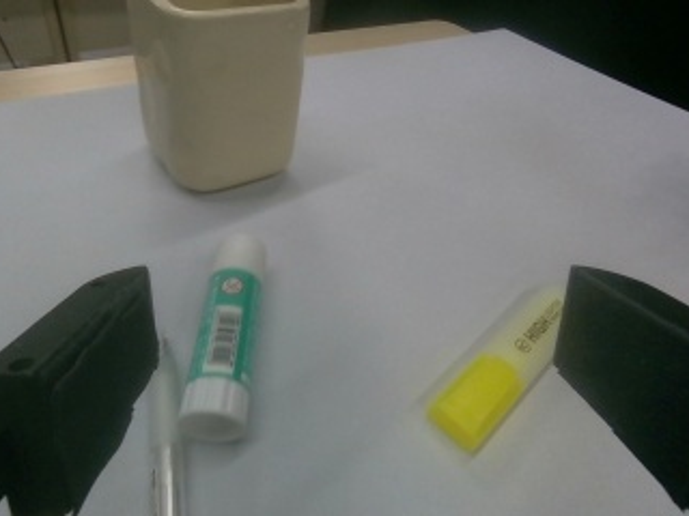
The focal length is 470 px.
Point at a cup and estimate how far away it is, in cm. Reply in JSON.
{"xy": [218, 48], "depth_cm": 22.7}
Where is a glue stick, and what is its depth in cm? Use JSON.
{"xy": [218, 392], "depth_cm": 17.4}
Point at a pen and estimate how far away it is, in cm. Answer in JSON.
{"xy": [166, 452], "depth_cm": 17.8}
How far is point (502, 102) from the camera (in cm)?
45.1
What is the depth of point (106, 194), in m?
0.28
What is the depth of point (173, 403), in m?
0.19
